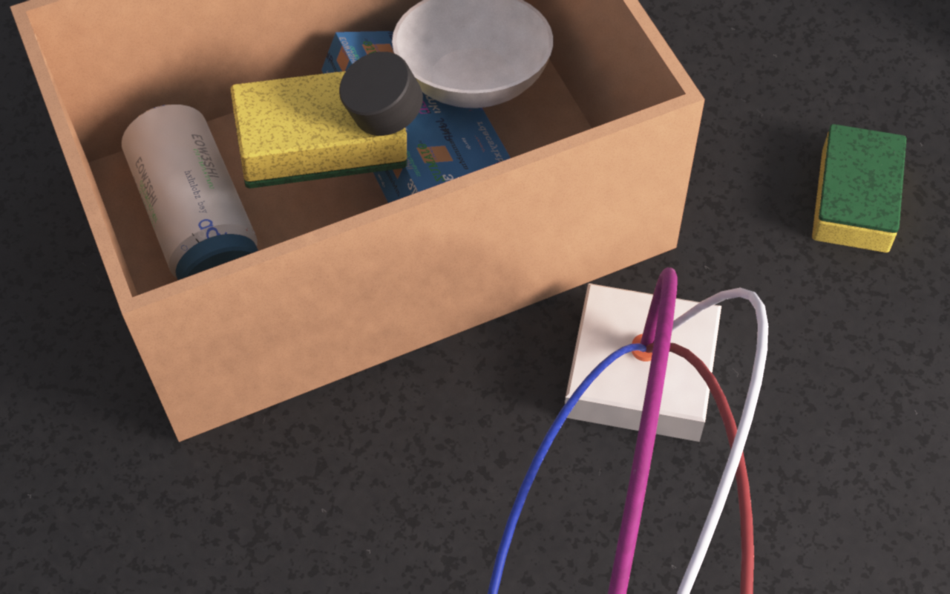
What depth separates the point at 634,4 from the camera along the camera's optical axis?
941 mm

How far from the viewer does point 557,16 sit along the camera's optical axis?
1079 millimetres

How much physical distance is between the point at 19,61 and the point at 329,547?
0.493 meters

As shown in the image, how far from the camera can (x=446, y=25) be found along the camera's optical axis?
1.082m

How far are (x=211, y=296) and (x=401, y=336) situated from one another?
172 millimetres

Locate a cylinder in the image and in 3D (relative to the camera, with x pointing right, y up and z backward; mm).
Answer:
(381, 93), at (-62, 133, -938)

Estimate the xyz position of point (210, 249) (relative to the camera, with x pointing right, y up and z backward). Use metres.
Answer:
(-0.180, 0.033, -0.972)

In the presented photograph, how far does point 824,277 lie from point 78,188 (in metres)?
0.521

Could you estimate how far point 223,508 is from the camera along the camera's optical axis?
94.3cm

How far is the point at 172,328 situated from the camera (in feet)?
2.811

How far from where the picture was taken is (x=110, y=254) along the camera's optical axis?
0.845 metres

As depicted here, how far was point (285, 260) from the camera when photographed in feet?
2.784

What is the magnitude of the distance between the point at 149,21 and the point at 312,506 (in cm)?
35.6

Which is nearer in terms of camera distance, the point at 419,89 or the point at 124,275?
the point at 124,275

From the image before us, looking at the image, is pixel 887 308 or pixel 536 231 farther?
pixel 887 308

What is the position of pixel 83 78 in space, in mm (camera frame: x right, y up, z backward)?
(-278, 155, -1016)

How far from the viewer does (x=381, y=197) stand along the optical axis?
1068 millimetres

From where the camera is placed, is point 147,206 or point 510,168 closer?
point 510,168

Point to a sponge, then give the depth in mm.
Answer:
[859,188], 1030 mm
